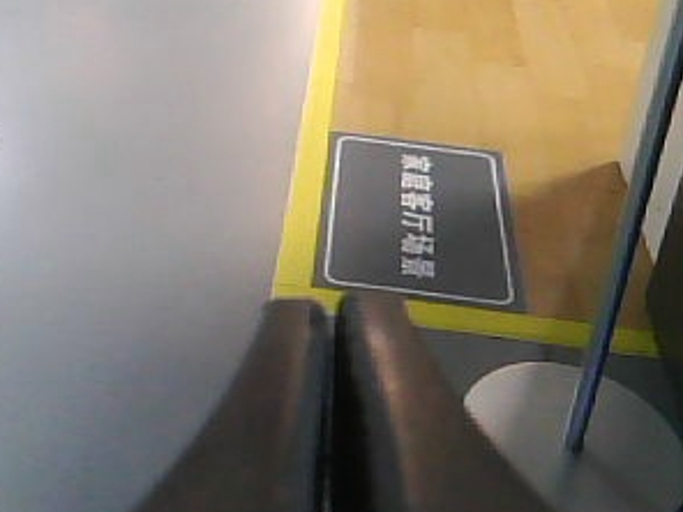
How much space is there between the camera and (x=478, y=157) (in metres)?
1.98

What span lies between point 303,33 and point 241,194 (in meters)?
0.64

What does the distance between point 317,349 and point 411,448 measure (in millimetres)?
19

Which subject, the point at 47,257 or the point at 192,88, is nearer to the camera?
the point at 47,257

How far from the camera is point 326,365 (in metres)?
0.10

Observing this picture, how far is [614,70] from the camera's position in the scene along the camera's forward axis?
2.32 metres

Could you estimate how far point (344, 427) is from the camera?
10.7 cm

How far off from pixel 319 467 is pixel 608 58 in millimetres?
2367

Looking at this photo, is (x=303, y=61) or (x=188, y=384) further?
(x=303, y=61)

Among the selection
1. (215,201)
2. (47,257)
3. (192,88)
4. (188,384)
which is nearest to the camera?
(188,384)

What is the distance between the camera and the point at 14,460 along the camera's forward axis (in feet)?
4.37

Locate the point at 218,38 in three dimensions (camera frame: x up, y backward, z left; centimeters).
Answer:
(43.7, -226.3, 24.9)

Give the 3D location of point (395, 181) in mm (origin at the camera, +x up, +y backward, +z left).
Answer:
(123, -1889, -90)

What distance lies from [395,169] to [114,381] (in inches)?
26.41

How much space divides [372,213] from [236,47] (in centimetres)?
60.7

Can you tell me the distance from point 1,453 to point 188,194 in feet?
1.88

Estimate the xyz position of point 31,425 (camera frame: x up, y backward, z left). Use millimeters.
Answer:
(-194, -1372, 361)

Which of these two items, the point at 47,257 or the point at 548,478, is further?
the point at 47,257

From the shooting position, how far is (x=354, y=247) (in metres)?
1.72

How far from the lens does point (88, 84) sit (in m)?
2.06

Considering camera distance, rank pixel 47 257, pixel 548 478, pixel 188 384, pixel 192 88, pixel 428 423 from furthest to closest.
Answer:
pixel 192 88, pixel 47 257, pixel 188 384, pixel 548 478, pixel 428 423

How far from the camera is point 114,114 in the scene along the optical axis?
1.98 m

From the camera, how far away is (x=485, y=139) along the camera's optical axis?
202.9cm
